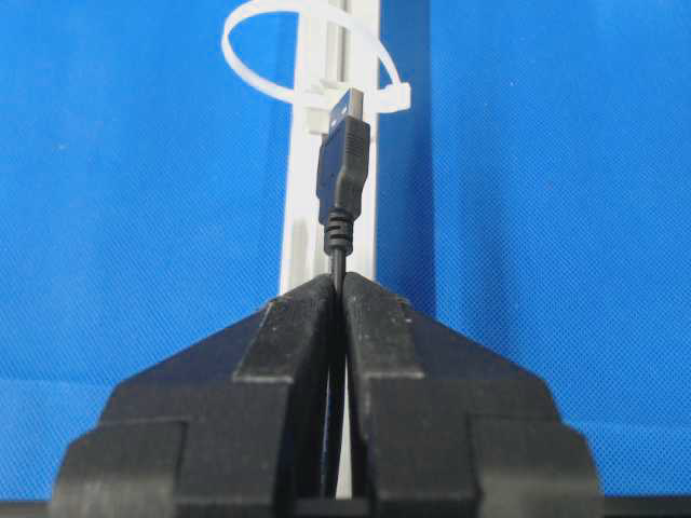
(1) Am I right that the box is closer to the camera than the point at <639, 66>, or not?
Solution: Can't see any box
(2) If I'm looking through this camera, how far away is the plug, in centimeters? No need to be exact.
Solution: 16
